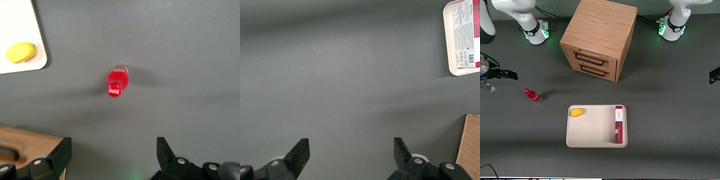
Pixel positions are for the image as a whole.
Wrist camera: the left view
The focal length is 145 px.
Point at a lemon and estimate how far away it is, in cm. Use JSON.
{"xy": [20, 52], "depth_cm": 39.3}
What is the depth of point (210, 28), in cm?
39.1
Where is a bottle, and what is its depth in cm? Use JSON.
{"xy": [117, 81], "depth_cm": 29.0}
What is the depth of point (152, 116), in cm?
47.5
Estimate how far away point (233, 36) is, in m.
0.40
